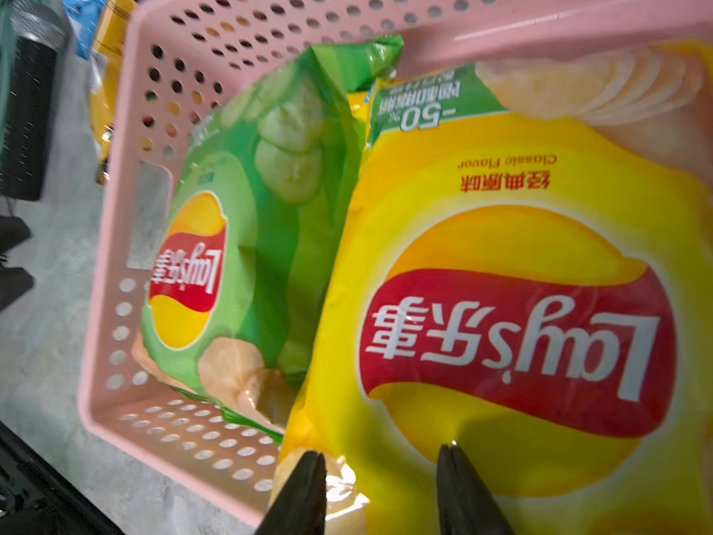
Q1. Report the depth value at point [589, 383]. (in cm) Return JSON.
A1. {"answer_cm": 8.8}

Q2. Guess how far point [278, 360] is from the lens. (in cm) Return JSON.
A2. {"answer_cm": 16.0}

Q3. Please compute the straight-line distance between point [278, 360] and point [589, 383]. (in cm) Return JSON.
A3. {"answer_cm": 12.1}

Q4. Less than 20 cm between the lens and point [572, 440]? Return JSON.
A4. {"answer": true}

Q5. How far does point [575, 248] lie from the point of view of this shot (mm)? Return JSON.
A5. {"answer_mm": 98}

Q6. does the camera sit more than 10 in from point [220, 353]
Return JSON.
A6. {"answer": false}

